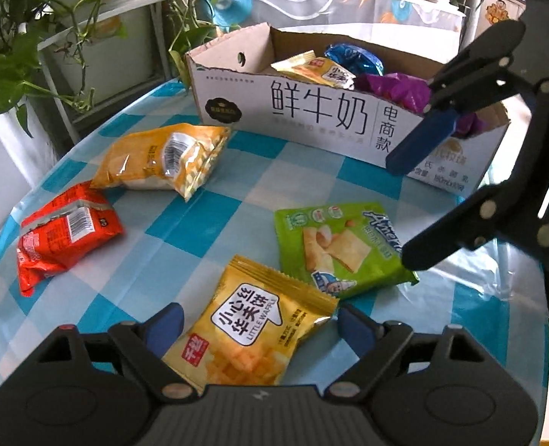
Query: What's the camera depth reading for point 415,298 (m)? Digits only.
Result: 0.159
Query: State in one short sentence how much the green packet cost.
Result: I can't tell from the photo what the green packet cost.
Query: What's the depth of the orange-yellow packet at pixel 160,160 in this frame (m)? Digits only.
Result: 0.184
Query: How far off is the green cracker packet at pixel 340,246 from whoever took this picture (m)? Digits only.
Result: 0.170
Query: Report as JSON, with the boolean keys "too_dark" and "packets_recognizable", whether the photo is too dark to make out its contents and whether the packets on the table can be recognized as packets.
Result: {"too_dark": false, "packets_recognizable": true}
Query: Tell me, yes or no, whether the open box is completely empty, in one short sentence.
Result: No, the open box has some packets in it.
